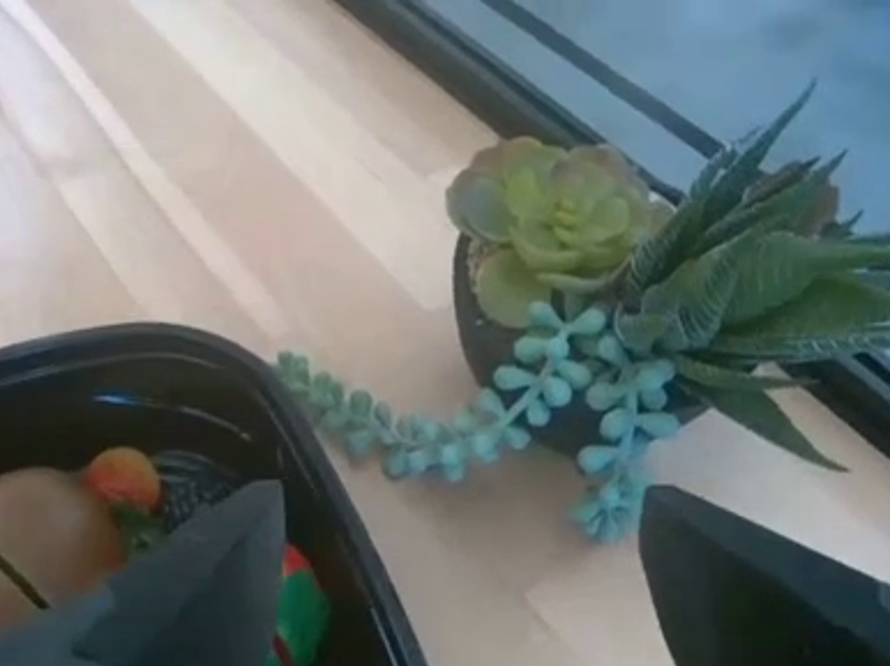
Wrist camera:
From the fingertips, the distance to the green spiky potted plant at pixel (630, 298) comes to 0.125 metres.
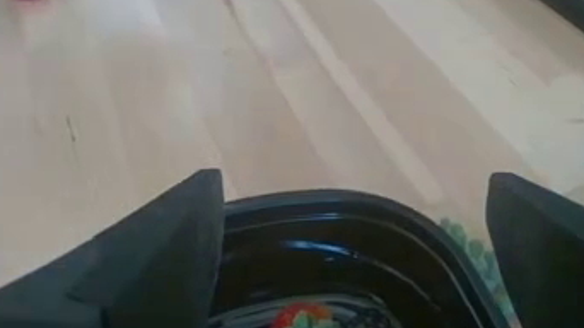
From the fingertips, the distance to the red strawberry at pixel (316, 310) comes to 0.131 metres.
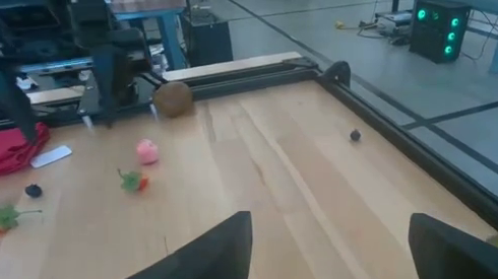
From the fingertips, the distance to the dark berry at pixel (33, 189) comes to 0.447 metres.
